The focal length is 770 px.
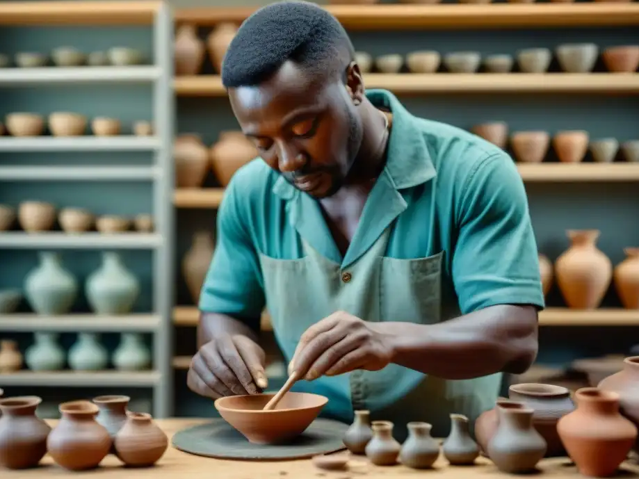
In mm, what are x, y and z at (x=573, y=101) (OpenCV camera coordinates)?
(1588, -864, 4754)

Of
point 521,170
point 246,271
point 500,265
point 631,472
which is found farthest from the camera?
point 521,170

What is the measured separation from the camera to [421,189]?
201cm

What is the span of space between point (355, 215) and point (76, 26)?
11.3 ft

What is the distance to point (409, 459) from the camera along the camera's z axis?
5.01 ft

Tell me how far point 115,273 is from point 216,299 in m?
2.38

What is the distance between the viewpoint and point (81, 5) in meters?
4.32

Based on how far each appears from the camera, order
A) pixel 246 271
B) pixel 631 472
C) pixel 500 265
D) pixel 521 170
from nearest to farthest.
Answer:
pixel 631 472 < pixel 500 265 < pixel 246 271 < pixel 521 170

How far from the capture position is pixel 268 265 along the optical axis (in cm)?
216

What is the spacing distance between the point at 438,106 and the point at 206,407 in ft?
7.78

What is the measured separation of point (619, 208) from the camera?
478 cm

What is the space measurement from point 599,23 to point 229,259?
336 centimetres

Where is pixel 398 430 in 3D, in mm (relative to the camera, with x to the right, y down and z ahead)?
(216, 520, 2088)

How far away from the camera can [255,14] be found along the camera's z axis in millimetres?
1794

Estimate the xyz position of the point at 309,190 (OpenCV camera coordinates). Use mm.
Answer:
(-22, -112, 1761)

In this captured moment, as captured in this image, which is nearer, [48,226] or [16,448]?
[16,448]

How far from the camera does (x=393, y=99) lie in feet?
7.10

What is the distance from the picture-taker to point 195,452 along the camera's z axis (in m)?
1.66

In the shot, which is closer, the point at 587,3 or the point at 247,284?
the point at 247,284

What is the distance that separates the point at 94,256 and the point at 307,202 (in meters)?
3.15

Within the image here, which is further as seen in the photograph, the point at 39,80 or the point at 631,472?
the point at 39,80

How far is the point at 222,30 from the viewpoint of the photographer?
453cm

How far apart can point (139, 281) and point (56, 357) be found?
0.74m
